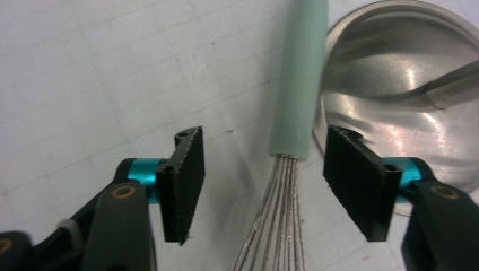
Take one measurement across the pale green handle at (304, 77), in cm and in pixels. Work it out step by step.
True size ≈ 2.2 cm
Edges: (280, 74), (319, 80)
Size in pixels = sqrt((319 - 280)^2 + (80 - 74)^2) = 39 px
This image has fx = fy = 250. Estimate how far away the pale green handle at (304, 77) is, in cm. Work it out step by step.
Depth = focal length * true size / size in pixels = 250 * 2.2 / 39 = 14.1 cm
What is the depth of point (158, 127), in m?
0.146
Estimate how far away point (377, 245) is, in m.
0.147
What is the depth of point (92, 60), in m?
0.149
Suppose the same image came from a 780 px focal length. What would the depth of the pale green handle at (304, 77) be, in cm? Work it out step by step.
Depth = focal length * true size / size in pixels = 780 * 2.2 / 39 = 44.0 cm
